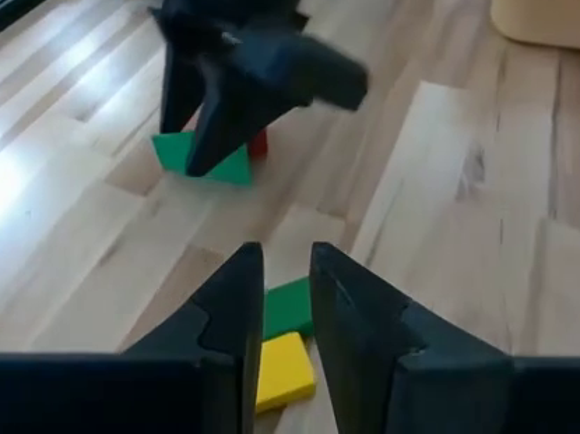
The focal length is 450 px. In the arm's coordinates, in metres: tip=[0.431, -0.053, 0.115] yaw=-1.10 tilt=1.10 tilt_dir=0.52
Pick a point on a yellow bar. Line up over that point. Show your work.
Yellow bar: pixel (281, 367)
Where the gripper would land: (301, 418)
Error right in the image ≈ -0.007 m
Error up in the image ≈ 0.016 m
Image right, in the arm's axes = (cos(yaw), sin(yaw)) = (cos(-1.10), sin(-1.10)) = (0.454, -0.891)
Image up, in the arm's axes = (-sin(yaw), cos(yaw)) = (0.891, 0.454)
Move = error right × image right + error up × image up = -0.007 × (0.454, -0.891) + 0.016 × (0.891, 0.454) = (0.011, 0.014) m
Target = tip + move = (0.431, -0.053) + (0.011, 0.014) = (0.442, -0.039) m
Distance to move = √(0.011² + 0.014²) = 0.018 m
Lined up already (within 0.02 m)? 0.018 < 0.02, so yes
